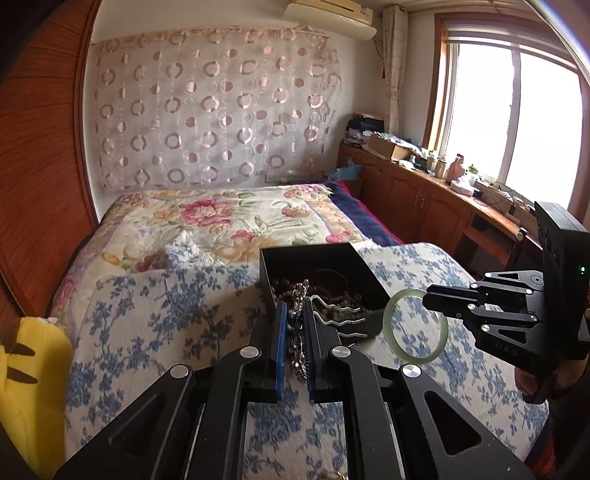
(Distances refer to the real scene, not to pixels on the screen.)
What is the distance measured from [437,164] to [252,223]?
1.483 metres

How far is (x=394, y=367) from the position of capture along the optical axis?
216 mm

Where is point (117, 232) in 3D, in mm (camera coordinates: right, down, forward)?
(-769, -82, 762)

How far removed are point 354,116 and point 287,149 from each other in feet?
2.550

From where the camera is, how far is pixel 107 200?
1543mm

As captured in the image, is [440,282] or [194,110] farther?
[194,110]

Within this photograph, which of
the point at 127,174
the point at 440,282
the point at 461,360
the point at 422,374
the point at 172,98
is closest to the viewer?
the point at 422,374

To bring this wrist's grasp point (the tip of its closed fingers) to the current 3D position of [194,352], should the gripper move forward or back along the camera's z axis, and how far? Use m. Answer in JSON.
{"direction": "forward", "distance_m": 0.081}

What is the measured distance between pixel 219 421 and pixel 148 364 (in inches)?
8.28

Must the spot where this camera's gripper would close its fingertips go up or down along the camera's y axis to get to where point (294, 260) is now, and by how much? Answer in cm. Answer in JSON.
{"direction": "up", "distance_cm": 2.2}

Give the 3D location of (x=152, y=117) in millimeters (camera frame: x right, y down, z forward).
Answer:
(-1175, -1109, 1363)

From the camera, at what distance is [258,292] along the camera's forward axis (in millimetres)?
298

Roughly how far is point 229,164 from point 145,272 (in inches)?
71.74

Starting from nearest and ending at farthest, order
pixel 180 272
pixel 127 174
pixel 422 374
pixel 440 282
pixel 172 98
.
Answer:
pixel 422 374 < pixel 180 272 < pixel 440 282 < pixel 172 98 < pixel 127 174

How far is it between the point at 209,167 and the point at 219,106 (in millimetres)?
554

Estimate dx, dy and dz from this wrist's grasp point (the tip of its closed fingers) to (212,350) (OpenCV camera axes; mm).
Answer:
(-89, 72, 87)

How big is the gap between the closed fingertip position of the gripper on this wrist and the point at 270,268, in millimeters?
167

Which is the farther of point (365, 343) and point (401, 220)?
point (401, 220)

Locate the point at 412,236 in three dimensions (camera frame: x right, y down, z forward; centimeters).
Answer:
(85.3, -10.4, 148.7)

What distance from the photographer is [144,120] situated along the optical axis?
4.416ft

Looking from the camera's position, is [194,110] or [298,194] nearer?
[298,194]

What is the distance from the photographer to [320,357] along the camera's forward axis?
7.7 centimetres

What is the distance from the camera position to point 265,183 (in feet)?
6.925

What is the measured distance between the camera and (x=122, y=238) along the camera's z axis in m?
0.746

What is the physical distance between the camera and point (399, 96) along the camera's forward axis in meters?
1.626

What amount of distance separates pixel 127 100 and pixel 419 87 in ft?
8.328

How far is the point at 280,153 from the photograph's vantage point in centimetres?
197.1
